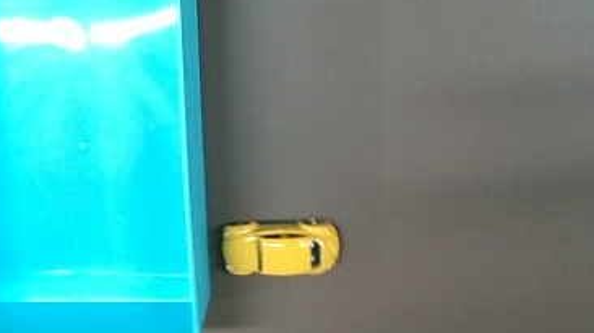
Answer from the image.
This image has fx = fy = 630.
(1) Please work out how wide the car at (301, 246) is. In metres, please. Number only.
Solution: 0.05
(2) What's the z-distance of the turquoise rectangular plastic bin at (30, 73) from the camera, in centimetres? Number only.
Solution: 56
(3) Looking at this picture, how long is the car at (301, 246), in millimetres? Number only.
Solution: 106
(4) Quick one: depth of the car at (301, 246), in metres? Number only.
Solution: 0.56
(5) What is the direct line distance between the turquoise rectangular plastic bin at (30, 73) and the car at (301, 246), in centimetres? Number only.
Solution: 29
